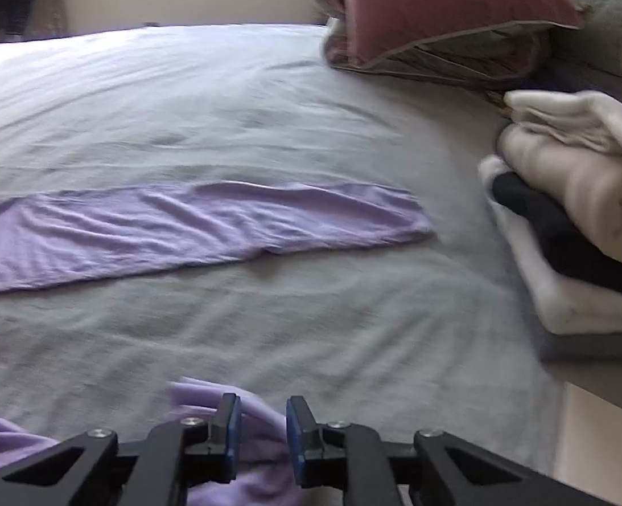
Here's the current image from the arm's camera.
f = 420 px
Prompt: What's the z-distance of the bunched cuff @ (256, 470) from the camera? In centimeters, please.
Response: 16.4 centimeters from the camera.

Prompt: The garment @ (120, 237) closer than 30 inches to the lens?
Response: yep

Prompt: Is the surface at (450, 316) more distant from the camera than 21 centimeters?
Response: yep

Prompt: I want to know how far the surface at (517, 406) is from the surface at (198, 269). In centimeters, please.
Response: Close to 24.2 centimeters.

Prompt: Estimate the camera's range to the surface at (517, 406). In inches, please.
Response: Looks like 9.1 inches.

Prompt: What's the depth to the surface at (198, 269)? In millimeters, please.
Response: Roughly 307 millimeters.

